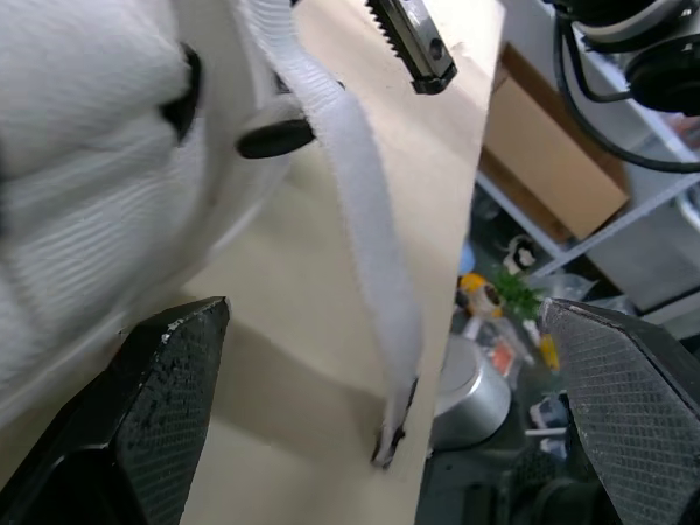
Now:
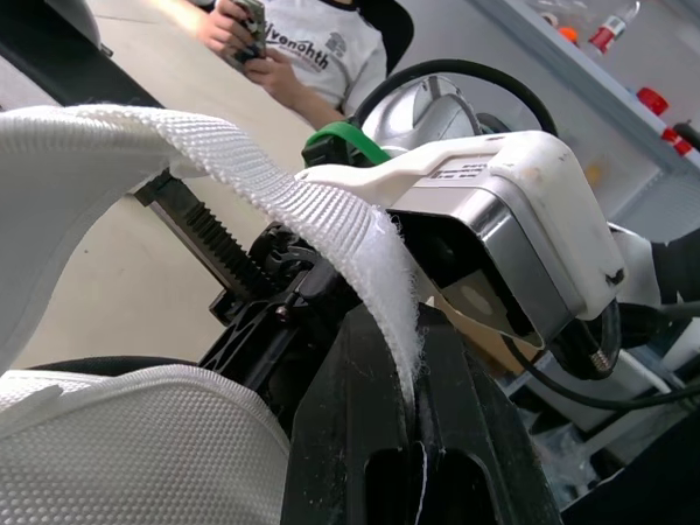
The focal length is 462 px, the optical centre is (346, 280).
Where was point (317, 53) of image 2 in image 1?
out of view
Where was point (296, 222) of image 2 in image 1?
moved
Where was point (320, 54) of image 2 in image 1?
out of view
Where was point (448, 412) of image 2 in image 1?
on the gripper
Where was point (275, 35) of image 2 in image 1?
out of view
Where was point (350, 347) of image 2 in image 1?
on the gripper
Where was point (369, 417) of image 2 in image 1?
on the gripper
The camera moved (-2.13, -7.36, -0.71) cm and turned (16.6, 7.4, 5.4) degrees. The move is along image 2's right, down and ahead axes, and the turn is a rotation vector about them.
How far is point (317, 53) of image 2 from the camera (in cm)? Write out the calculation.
Match in image 1: out of view, so can't triangulate
Estimated depth ≈ 96.6 cm
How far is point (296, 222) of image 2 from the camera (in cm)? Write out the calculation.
Match in image 1: it moved, so can't triangulate
Estimated depth ≈ 6.9 cm
